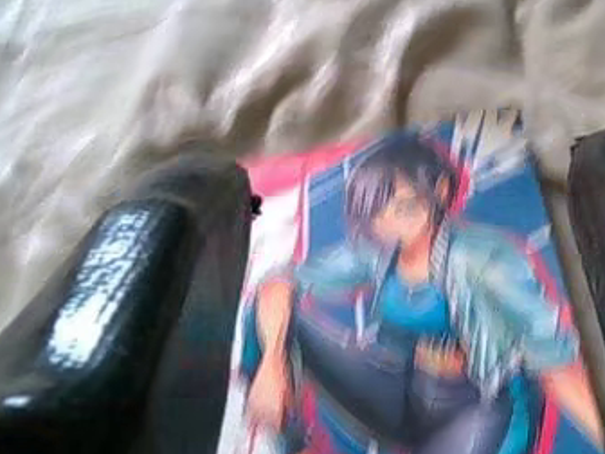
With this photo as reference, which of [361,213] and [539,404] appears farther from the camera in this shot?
[361,213]

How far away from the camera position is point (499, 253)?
260 mm

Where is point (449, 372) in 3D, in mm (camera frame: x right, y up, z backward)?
(49, -49, -239)

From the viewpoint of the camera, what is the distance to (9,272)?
12.87 inches

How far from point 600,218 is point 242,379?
7.62 inches

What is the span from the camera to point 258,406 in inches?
9.93

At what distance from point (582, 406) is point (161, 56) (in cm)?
27.9

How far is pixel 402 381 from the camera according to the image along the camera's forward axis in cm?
24.2

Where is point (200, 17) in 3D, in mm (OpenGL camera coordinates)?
(-55, 114, -408)

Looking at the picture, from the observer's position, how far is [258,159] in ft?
1.078

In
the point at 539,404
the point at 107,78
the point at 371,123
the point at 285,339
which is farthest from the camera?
the point at 107,78

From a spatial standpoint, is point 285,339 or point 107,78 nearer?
point 285,339

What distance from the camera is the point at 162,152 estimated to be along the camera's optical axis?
1.124ft

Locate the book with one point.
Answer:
(415,415)

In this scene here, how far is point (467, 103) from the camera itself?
326 millimetres

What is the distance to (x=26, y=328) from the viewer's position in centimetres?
6.5

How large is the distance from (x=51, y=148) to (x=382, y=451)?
0.227m

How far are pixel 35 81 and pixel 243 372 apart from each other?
8.88 inches
